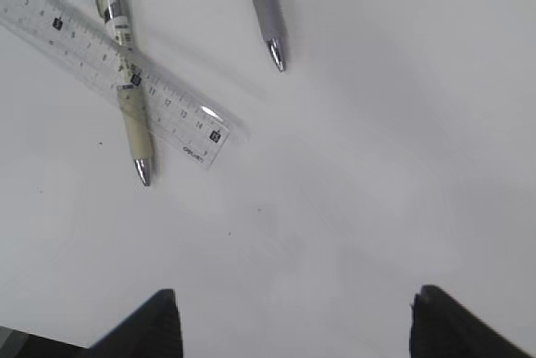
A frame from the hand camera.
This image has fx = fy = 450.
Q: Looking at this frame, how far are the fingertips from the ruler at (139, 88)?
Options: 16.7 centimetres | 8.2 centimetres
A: 16.7 centimetres
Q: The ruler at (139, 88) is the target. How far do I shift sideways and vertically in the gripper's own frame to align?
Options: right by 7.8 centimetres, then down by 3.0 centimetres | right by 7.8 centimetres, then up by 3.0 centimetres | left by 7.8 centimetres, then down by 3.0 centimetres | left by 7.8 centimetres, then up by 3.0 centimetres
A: left by 7.8 centimetres, then up by 3.0 centimetres
